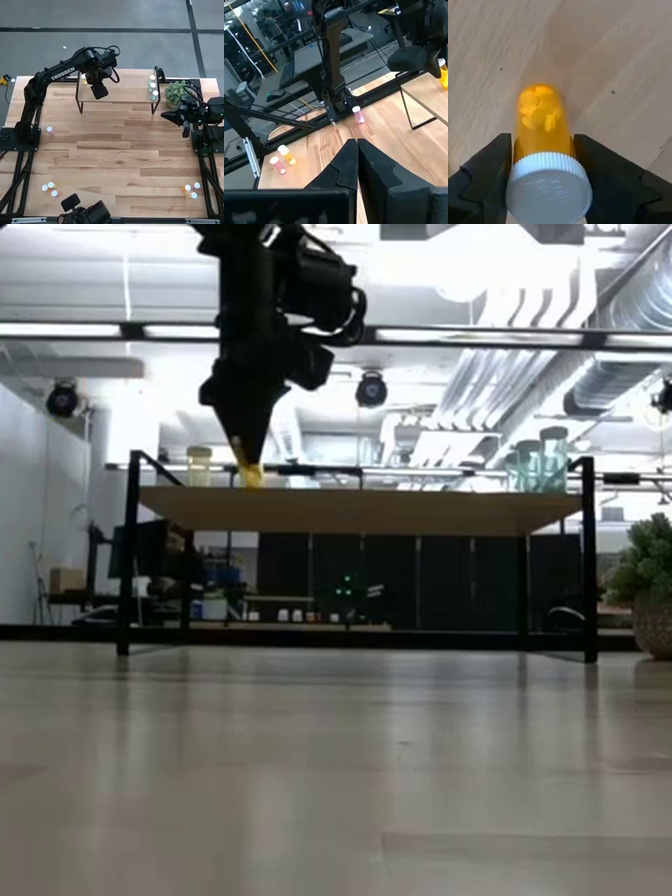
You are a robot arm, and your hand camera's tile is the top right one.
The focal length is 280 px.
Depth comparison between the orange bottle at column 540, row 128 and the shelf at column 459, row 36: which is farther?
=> The shelf.
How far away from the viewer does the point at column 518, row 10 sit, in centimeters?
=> ~11.7cm.
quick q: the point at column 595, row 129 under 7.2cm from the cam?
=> No.
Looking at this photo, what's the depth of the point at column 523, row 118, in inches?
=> ~4.1in.
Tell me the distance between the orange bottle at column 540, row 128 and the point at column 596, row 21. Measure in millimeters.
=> ~54mm.
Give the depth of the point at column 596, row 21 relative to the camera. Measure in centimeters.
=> ~12.0cm.
